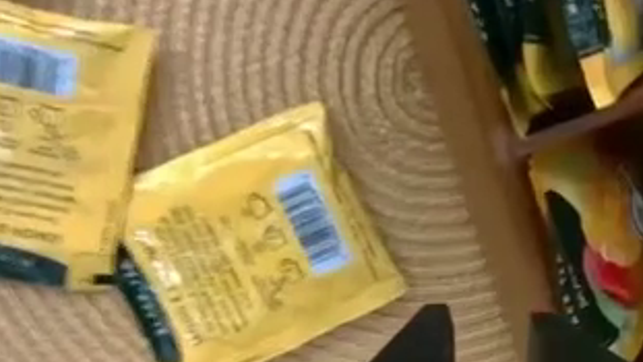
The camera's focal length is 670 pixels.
What's the depth to the point at (69, 232)? Report lengths in centimetres. Format: JSON -> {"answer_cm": 19.8}
distance from camera to the point at (352, 336)? Report lengths in centimetres. Format: JSON -> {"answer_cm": 20.9}
Could you estimate how far the point at (563, 87) is from the camera? Report lengths in centimetres. Format: JSON -> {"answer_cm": 13.9}
